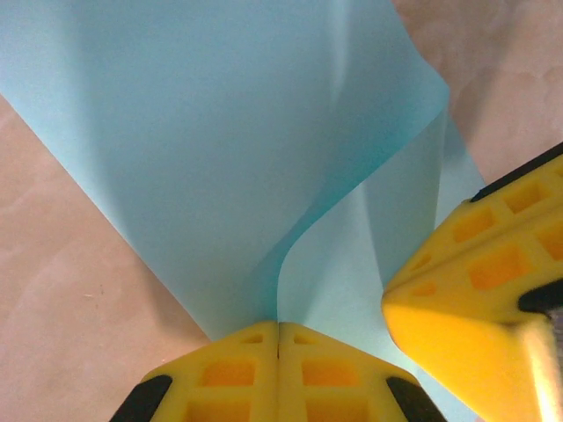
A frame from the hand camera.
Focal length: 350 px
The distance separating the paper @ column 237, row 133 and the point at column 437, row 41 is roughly 7.0 cm.
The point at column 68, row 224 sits 7.7 cm from the camera.
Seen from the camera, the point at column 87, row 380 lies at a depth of 8.1 cm.
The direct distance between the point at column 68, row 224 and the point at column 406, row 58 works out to 10.2 cm.
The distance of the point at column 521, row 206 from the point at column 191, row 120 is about 8.0 cm.
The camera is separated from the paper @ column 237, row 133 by 8.8 cm.
